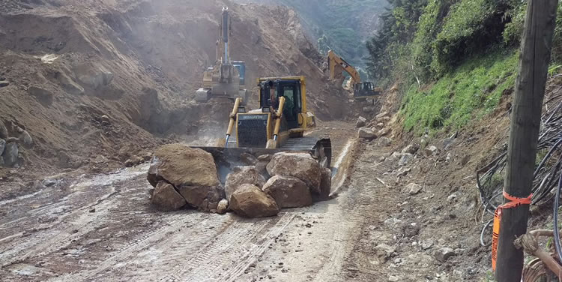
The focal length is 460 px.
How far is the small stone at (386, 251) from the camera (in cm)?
653.5
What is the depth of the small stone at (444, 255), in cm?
568.0
